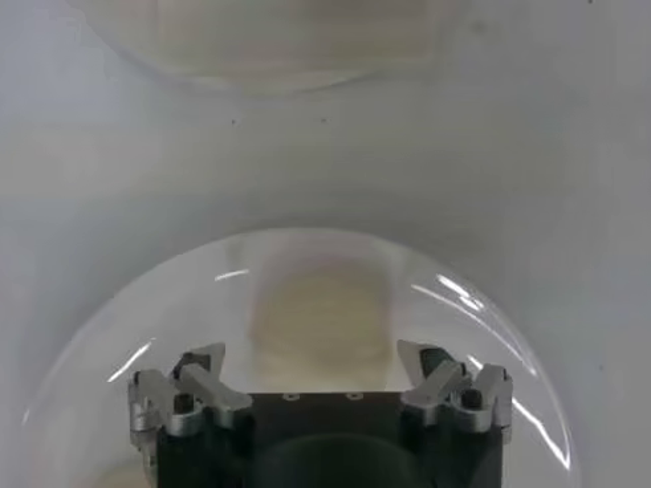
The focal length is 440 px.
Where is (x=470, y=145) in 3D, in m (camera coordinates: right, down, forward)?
(0.088, -0.060, 0.275)

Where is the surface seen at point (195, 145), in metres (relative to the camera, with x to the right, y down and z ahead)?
(-0.077, -0.058, 0.254)

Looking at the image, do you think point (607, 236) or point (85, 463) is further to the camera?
point (607, 236)

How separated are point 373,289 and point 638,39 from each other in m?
0.231

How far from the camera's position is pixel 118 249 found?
0.807 ft

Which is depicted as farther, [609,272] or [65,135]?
[609,272]

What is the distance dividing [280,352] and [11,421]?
0.162m

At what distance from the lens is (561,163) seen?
0.282m

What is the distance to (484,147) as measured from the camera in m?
0.276

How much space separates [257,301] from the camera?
24.5cm

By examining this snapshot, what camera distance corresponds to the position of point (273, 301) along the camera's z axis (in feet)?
0.807

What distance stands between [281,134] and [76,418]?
200 millimetres

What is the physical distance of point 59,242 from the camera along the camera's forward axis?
0.242 m

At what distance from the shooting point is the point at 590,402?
0.281m

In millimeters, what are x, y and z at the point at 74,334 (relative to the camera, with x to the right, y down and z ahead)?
(-146, 53, 242)

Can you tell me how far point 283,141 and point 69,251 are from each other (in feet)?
0.462

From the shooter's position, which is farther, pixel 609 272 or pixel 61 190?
pixel 609 272

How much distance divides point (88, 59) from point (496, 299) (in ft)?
0.930

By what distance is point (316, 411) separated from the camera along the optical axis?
5.97 inches

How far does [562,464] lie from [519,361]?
0.235 feet

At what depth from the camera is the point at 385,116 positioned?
0.269 m
